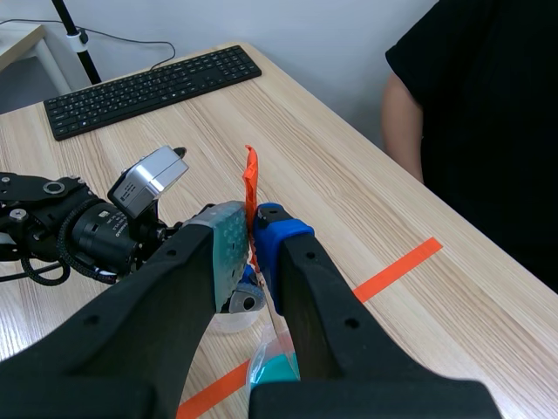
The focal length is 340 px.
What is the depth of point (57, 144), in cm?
60.2
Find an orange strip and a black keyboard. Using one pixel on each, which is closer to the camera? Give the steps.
Orange strip: at (227, 384), depth ≈ 37.0 cm
Black keyboard: at (78, 113), depth ≈ 63.3 cm
Comparison: 37.0 < 63.3
Answer: orange strip
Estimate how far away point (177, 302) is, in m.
0.083
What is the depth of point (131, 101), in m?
0.656
